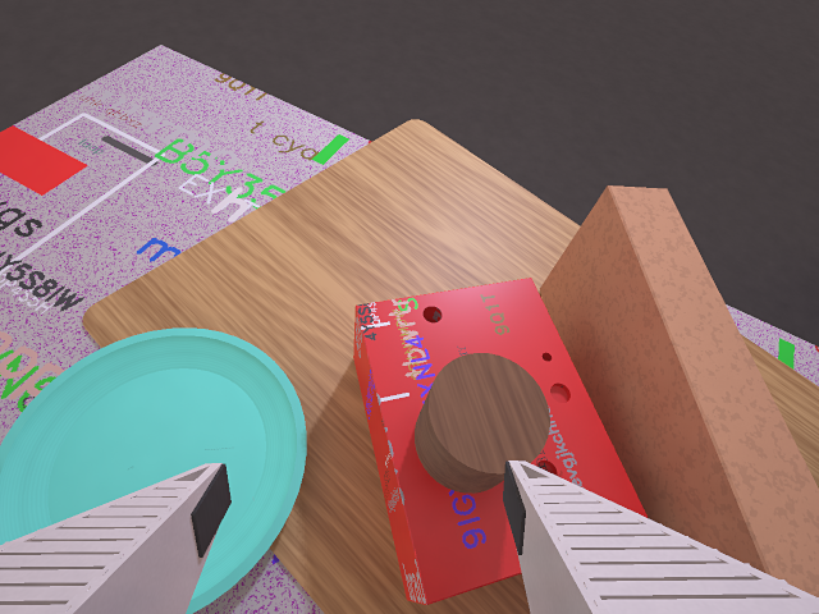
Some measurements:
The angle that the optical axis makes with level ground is 57°.
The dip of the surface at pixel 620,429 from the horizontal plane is 90°.
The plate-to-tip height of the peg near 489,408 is 3.8 cm.
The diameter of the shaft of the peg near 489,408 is 4.4 cm.
